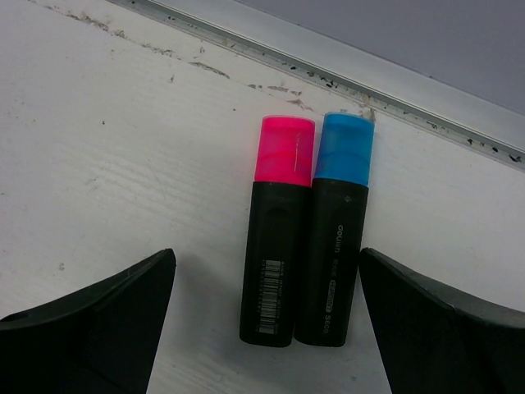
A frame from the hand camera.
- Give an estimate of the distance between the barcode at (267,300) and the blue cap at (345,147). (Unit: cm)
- About 7.8 centimetres.
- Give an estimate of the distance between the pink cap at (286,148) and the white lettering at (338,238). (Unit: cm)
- About 4.7 centimetres.
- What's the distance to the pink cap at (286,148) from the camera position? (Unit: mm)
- I'd estimate 149 millimetres.
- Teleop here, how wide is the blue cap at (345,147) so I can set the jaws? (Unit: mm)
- Something like 24 millimetres.
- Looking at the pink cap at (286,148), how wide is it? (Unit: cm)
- Maybe 2.6 centimetres.
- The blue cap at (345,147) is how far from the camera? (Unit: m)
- About 0.149 metres.
